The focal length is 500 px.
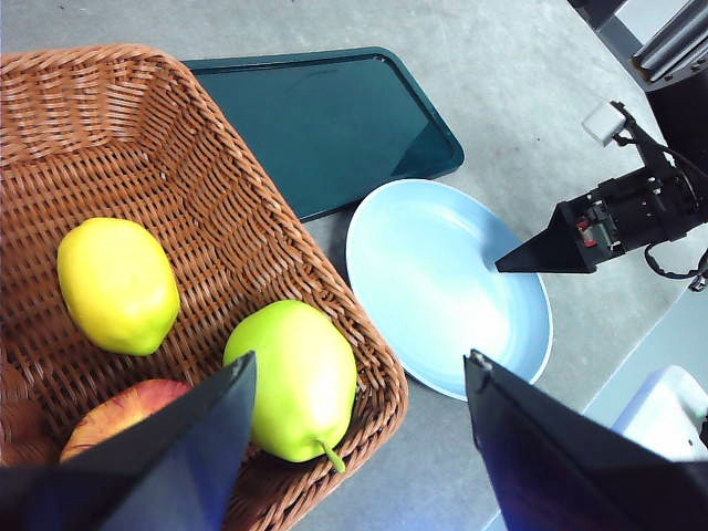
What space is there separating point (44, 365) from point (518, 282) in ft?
1.221

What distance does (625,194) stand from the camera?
36.8cm

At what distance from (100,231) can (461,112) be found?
1.431 feet

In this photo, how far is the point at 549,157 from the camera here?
62.1cm

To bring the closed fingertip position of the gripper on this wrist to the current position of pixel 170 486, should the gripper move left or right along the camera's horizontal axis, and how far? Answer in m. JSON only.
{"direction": "left", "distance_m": 0.020}

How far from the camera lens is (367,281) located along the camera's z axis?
399mm

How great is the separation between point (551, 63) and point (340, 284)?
0.613 m

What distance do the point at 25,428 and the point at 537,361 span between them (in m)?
0.350

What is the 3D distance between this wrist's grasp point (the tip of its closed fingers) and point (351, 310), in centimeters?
17.1

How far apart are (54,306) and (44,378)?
0.041m

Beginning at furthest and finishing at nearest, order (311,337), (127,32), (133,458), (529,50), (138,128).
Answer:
1. (529,50)
2. (127,32)
3. (138,128)
4. (311,337)
5. (133,458)

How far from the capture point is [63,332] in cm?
27.8

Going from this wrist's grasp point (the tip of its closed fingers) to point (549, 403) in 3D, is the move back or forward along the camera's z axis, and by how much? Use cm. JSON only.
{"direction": "back", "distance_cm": 5.1}

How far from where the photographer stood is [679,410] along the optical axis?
1.626 feet

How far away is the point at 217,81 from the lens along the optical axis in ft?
1.396

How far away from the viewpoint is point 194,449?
0.077 meters

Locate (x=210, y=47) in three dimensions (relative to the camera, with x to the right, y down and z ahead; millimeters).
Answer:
(-134, -194, 446)

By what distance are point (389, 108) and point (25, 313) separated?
1.220 feet

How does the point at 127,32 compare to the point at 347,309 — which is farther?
the point at 127,32

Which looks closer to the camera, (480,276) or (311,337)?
(311,337)

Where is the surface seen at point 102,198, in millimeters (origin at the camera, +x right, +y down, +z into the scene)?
(-168, -44, 326)

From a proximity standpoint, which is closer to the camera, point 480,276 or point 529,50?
point 480,276

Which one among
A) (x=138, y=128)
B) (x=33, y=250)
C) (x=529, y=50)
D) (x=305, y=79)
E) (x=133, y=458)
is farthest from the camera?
(x=529, y=50)

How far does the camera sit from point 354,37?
553mm

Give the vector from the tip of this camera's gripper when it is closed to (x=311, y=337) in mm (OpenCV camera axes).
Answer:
(-26, 11, 128)

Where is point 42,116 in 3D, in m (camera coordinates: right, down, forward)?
(-0.196, -0.092, 0.309)

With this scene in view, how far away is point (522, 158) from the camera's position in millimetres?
593
